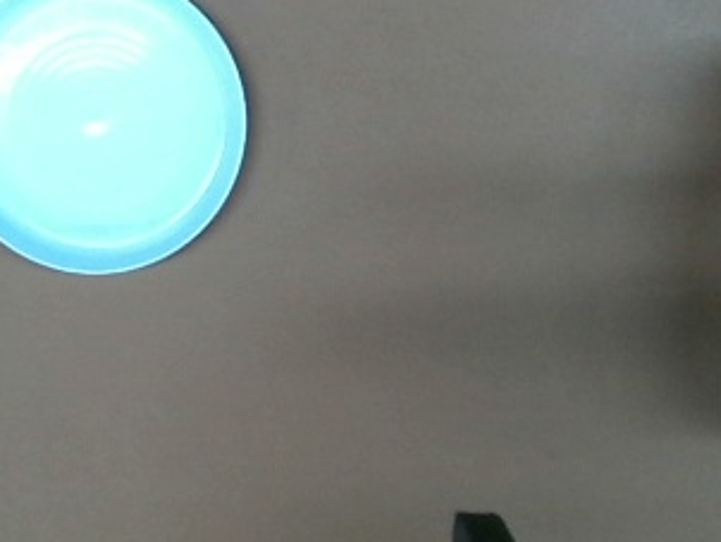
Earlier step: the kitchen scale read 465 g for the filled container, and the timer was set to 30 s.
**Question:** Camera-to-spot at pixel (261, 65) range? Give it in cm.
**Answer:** I'd estimate 56.2 cm.

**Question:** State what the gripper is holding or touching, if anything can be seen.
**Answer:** Nothing can be seen being held or touched by the gripper.

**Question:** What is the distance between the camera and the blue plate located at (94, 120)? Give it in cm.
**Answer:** About 54.9 cm from the camera.

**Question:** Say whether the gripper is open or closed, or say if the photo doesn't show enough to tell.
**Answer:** Can't tell from this photo

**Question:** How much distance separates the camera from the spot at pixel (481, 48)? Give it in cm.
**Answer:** The camera is 57.6 cm from the spot at pixel (481, 48).

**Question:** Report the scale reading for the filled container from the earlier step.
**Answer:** 465 g

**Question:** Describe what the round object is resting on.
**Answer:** A plain grey-brown surface

